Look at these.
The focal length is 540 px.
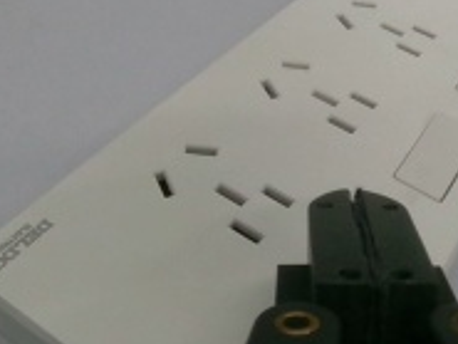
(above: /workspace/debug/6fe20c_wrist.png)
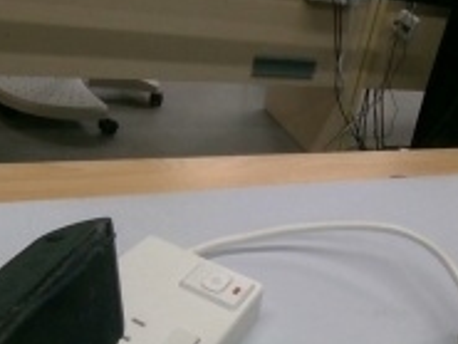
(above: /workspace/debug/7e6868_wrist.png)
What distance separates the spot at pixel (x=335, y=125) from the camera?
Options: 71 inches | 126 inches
71 inches
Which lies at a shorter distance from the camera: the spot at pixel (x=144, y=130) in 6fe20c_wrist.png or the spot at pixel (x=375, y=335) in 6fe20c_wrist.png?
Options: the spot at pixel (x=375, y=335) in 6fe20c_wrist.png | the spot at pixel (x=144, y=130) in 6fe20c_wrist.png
the spot at pixel (x=375, y=335) in 6fe20c_wrist.png
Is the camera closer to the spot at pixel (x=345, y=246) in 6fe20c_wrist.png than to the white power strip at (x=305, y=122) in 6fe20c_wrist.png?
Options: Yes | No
Yes
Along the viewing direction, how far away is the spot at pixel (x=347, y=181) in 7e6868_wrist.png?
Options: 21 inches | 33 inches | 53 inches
21 inches
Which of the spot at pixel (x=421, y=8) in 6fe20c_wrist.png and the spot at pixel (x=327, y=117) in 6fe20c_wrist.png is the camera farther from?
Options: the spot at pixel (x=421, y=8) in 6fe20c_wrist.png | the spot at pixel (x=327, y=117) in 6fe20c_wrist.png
the spot at pixel (x=421, y=8) in 6fe20c_wrist.png
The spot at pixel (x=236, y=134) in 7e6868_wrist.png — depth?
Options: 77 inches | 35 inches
77 inches
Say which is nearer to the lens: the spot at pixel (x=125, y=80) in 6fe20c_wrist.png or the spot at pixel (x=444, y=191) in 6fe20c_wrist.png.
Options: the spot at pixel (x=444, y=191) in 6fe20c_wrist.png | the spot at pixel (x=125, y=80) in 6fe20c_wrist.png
the spot at pixel (x=444, y=191) in 6fe20c_wrist.png
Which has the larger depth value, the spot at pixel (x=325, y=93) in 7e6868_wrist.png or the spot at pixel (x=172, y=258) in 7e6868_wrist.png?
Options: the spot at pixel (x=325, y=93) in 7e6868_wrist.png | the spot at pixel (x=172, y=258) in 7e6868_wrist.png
the spot at pixel (x=325, y=93) in 7e6868_wrist.png
